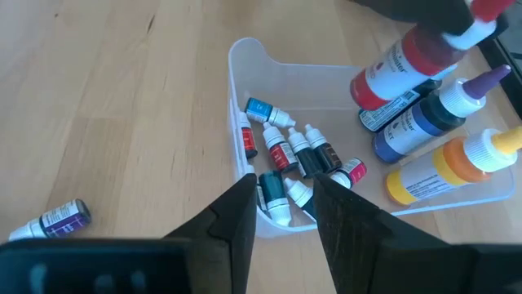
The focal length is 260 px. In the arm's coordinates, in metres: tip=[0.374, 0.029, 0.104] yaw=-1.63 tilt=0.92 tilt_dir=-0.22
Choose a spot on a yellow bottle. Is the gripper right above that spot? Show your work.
Yellow bottle: pixel (457, 166)
Spot straight below the gripper: (244, 245)
Gap right in the picture ≈ 0.141 m
Gap up in the picture ≈ 0.046 m
Picture right, in the arm's axes = (cos(yaw), sin(yaw)) = (cos(-1.63), sin(-1.63)) = (-0.059, -0.998)
Picture up, in the arm's axes = (-sin(yaw), cos(yaw)) = (0.998, -0.059)
Move = gap right × picture right + gap up × picture up = 0.141 × (-0.059, -0.998) + 0.046 × (0.998, -0.059) = (0.038, -0.143) m
Goal = tip + move = (0.374, 0.029) + (0.038, -0.143) = (0.412, -0.114) m
Distance to move = √(0.038² + (-0.143)²) = 0.148 m
Lined up (within 0.02 m)? 0.148 ≥ 0.02, so no
